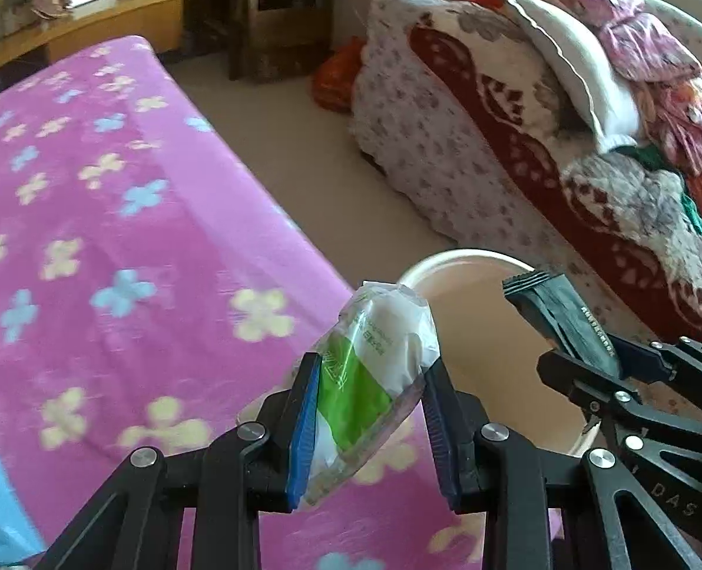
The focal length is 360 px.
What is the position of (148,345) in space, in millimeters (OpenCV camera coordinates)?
(-122, 37, 192)

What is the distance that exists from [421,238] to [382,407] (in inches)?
32.23

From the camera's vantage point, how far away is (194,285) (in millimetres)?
220

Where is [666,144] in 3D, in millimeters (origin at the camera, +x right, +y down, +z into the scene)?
(700, -314, 532)

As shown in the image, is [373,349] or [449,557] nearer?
[373,349]

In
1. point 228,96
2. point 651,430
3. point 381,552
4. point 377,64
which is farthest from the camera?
point 228,96

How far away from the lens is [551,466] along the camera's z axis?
0.216 ft

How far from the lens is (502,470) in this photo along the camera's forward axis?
6.2 cm

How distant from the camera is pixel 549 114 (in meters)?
0.534

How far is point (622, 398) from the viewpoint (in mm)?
106

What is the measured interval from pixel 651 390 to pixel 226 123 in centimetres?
129.7

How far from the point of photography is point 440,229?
88.3 cm

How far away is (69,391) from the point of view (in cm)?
16.3

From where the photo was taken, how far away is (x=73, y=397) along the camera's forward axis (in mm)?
163

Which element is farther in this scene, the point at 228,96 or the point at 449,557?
the point at 228,96

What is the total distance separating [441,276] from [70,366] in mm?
365

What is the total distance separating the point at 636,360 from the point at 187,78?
159.2cm

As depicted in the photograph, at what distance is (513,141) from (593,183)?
0.527 feet

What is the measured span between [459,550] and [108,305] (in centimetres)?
25.7

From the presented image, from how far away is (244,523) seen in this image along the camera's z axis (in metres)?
0.051

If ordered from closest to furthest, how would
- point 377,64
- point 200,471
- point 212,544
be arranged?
point 212,544
point 200,471
point 377,64

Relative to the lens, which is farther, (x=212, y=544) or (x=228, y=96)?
(x=228, y=96)

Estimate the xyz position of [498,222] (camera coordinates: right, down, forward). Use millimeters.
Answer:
(300, -128, 690)
